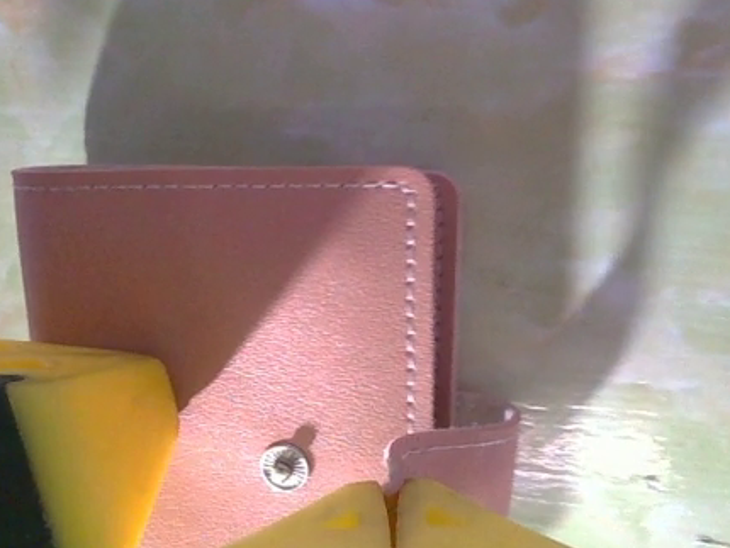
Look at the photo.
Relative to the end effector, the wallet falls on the left.
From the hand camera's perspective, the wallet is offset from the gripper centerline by 2.2 centimetres up.
